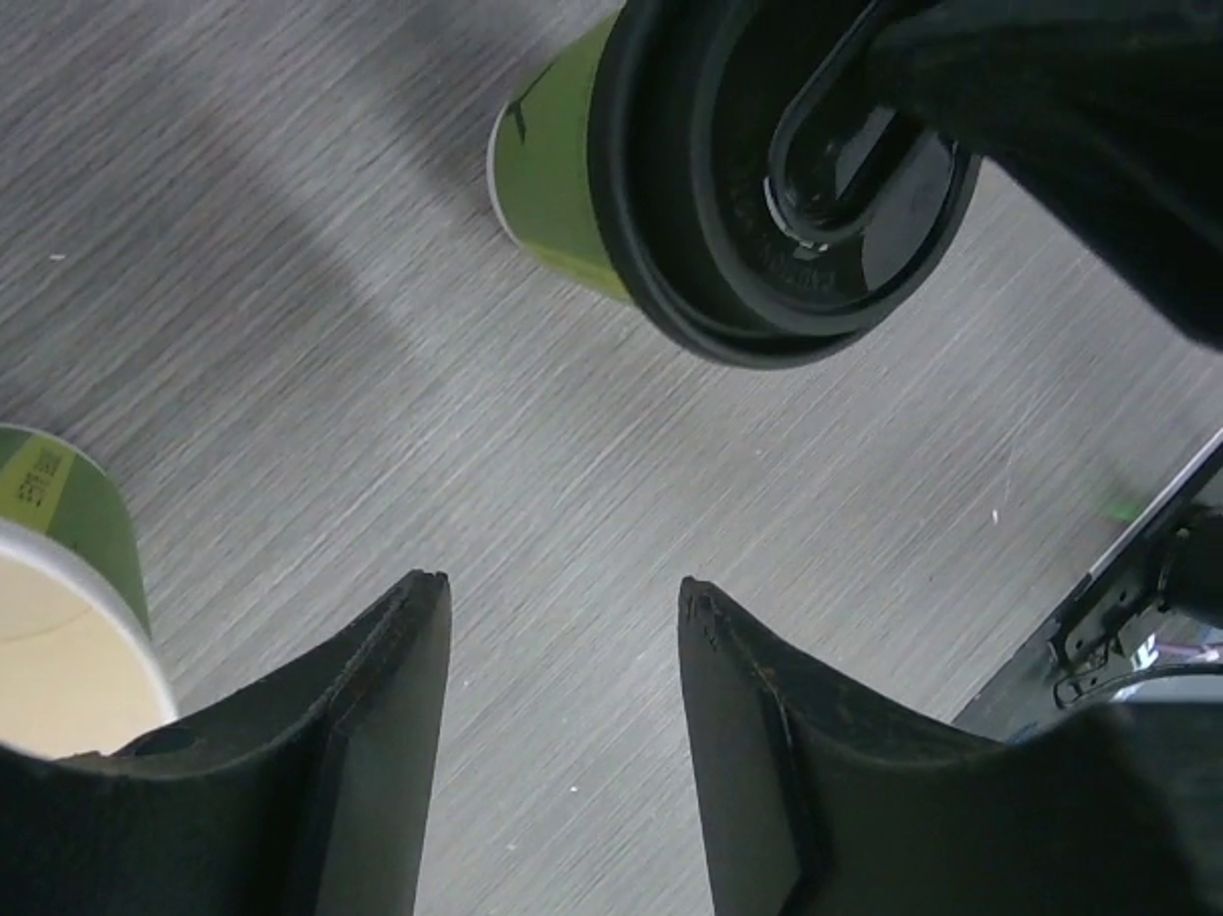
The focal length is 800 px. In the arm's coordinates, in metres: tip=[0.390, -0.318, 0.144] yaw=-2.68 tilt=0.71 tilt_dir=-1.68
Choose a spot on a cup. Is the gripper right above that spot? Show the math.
Cup: at (45, 670)
Spot straight below the gripper: (402, 445)
Offset right in the image: about -0.106 m
Offset up in the image: about -0.054 m
Image right, in the arm's axes = (cos(yaw), sin(yaw)) = (cos(-2.68), sin(-2.68)) = (-0.895, -0.445)
Image up, in the arm's axes = (-sin(yaw), cos(yaw)) = (0.445, -0.895)
Move = offset right * image right + offset up * image up = -0.106 * (-0.895, -0.445) + (-0.054) * (0.445, -0.895) = (0.071, 0.096) m
Goal = tip + move = (0.390, -0.318) + (0.071, 0.096) = (0.461, -0.222) m
Length of the move = sqrt(0.071^2 + 0.096^2) = 0.119 m
Lined up (within 0.02 m)? 0.119 >= 0.02, so no
